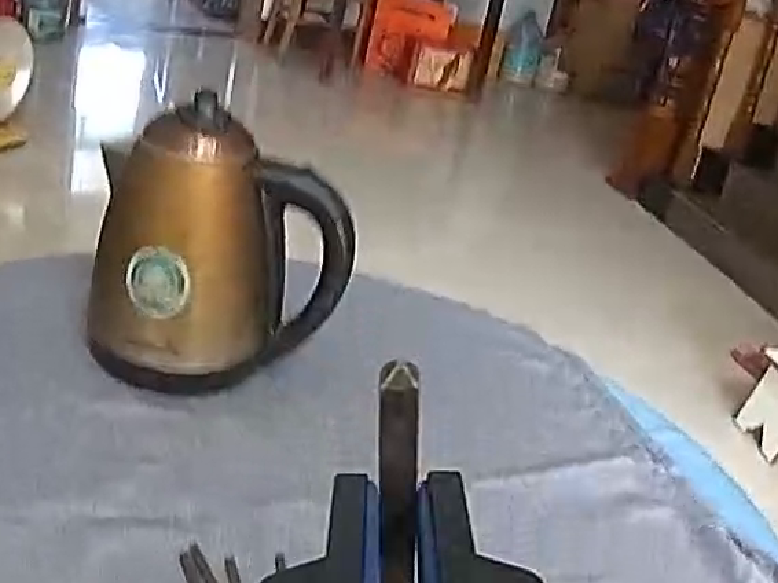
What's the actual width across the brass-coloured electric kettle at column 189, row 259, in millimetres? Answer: 203 mm
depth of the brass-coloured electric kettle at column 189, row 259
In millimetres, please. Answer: 635 mm
